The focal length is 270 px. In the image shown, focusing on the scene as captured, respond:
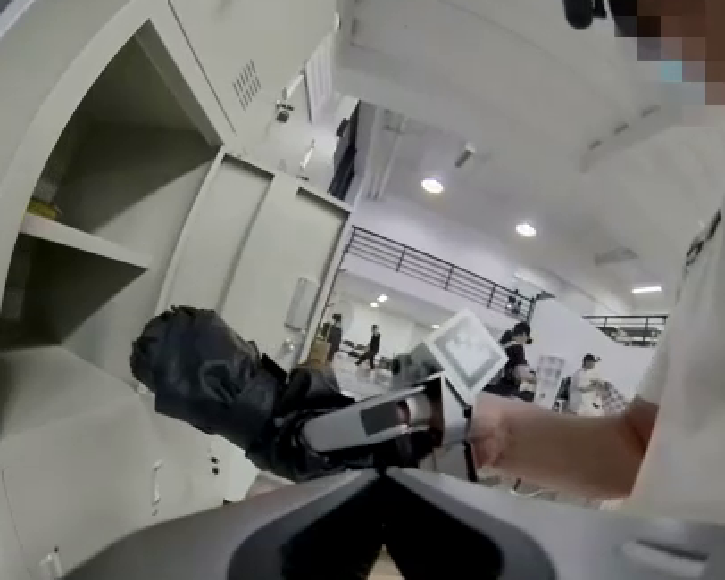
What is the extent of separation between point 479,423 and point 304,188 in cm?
44.1

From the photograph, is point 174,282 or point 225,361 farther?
point 174,282

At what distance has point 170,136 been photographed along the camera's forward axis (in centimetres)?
42.4

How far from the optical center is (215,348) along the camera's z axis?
190mm

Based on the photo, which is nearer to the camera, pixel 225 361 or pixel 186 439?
pixel 225 361

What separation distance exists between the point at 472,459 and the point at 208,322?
255 mm

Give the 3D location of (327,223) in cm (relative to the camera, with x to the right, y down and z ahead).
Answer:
(-6.3, -12.1, 49.4)

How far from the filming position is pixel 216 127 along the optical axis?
36.7 cm

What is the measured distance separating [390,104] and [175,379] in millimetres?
2050

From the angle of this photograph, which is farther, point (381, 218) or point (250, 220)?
point (381, 218)

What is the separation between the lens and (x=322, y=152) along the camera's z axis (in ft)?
3.108

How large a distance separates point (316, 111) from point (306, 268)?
541 mm

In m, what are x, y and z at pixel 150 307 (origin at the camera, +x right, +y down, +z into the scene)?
(-0.345, 0.016, 0.380)

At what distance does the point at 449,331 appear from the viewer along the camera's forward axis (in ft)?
0.728

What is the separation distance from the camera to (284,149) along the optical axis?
2.091 feet

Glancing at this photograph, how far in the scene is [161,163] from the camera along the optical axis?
41.6 cm

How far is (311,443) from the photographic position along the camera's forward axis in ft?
0.555
